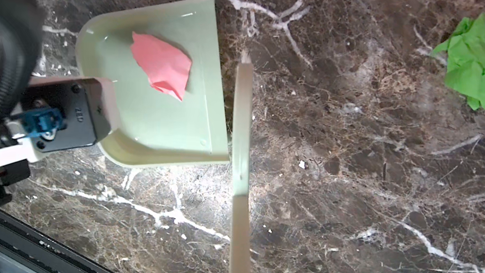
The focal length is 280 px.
Grasp planning: width of the pink paper scrap near (x=161, y=59)?
Answer: 3.6 cm
How long does the pink paper scrap near (x=161, y=59) measure from end to end?
Answer: 5.4 cm
How far from the camera would you say the pink paper scrap near (x=161, y=59) is?
Answer: 24.5 cm
Tell me the distance from the viewpoint to the green scrap near (x=476, y=73).
Answer: 22.2 cm
what is distance of the pale green dustpan near (x=169, y=131) to the camera
Answer: 27.7 cm
